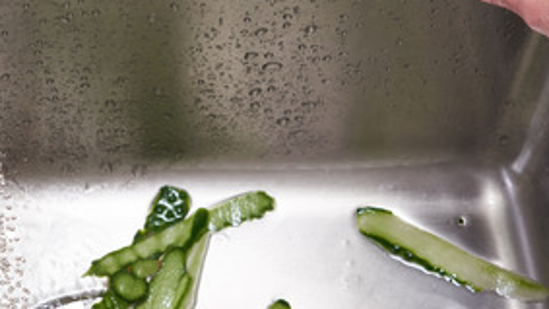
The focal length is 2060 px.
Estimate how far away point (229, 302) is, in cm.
95.8
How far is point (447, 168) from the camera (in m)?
0.993
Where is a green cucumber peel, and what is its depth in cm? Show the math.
Location: (443, 257)
Edge pixels: (355, 218), (542, 300)
Span in pixels = sqrt((542 - 355)^2 + (300 - 218)^2) = 204 px
Actual span: about 9.5 cm
Distance = focal length * actual span / span in pixels = 2060 * 9.5 / 204 = 95.9 cm
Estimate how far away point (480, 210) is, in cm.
98.9
